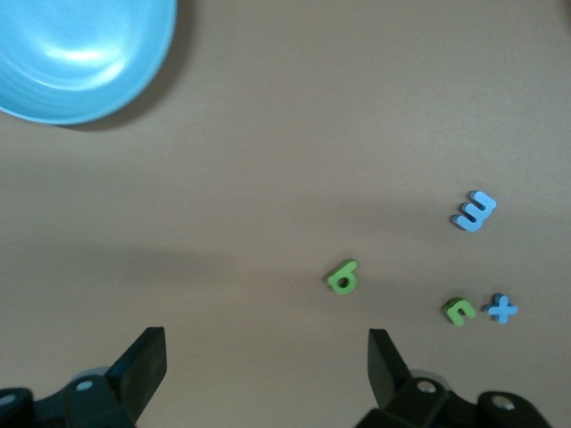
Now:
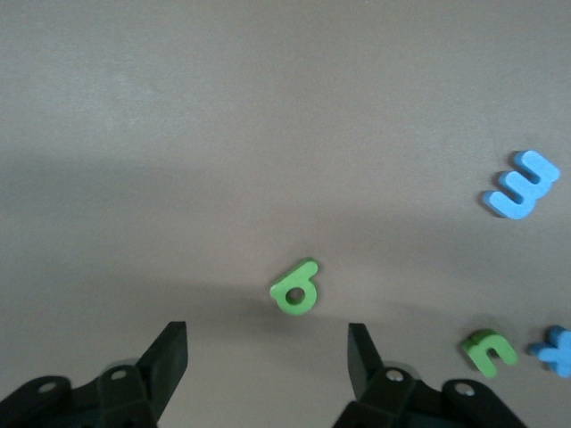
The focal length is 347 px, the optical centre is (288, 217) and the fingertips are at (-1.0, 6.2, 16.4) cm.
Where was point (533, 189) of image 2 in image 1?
[482, 213]
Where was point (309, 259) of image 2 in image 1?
[350, 260]
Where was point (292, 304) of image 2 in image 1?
[341, 287]
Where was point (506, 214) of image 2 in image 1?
[466, 228]
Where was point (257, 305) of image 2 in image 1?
[318, 289]
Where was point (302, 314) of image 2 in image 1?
[347, 293]
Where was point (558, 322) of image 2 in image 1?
[499, 291]
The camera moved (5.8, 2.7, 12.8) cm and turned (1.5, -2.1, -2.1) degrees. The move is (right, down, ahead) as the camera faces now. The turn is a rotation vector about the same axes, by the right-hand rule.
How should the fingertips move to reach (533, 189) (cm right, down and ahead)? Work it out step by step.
Match in image 1: (482, 213)
Lens distortion: small
Without the rotation = (482, 213) rotated by (-1.5, 2.1, 2.1) degrees = (499, 230)
Parallax in y = 230 - 189 = 41 px
Pixels from centre = 230 - 217 = 13 px
Depth = (focal length × move down - pixels from centre × move ahead) / parallax = (347 × 2.7 - 13 × 12.8) / 41 = (936.9 - 166.4) / 41 = 770.5 / 41 = 18.8 cm
Right of the camera ≈ 13.5 cm
Down from the camera ≈ -1.6 cm
Offset = (right, down, depth) - fingertips = (13.5, -1.6, 18.8) - (-1.0, 6.2, 16.4) = (14.5, -7.8, 2.4) cm
Between the fingers? no
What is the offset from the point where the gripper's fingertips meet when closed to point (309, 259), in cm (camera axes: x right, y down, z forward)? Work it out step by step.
Match in image 1: (350, 260)
Lens distortion: small
Without the rotation = (350, 260) rotated by (-1.5, 2.1, 2.1) degrees = (362, 272)
Parallax in x = 362 - 309 = 53 px
Pixels from centre = 362 - 288 = 74 px
Depth = (focal length × move right - pixels from centre × move ahead) / parallax = (347 × 5.8 - 74 × 12.8) / 53 = (2012.6 - 947.2) / 53 = 1065.4 / 53 = 20.1 cm
Right of the camera = (x - centre x) × depth / focal length = (309 - 288) × 20.1 / 347 = 1.2 cm
Down from the camera = (y - centre y) × depth / focal length = (259 - 217) × 20.1 / 347 = 2.4 cm
Offset = (right, down, depth) - fingertips = (1.2, 2.4, 20.1) - (-1.0, 6.2, 16.4) = (2.2, -3.8, 3.7) cm
Between the fingers? no
